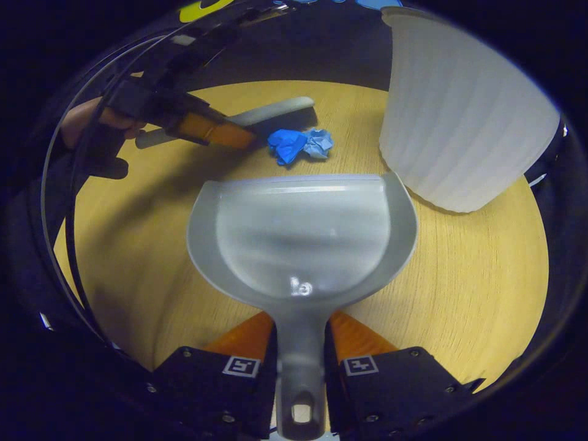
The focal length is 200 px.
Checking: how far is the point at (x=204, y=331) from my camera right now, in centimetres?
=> Roughly 14.5cm.
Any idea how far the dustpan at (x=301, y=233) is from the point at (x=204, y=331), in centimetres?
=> About 14.5cm, straight-line.
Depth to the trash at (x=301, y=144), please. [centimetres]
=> Maybe 21.1cm.
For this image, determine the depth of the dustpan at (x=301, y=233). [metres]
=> Looks like 0.172m.
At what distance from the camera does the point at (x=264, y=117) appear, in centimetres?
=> The camera is 21.9cm from the point at (x=264, y=117).
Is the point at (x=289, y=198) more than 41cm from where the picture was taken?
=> Nope.
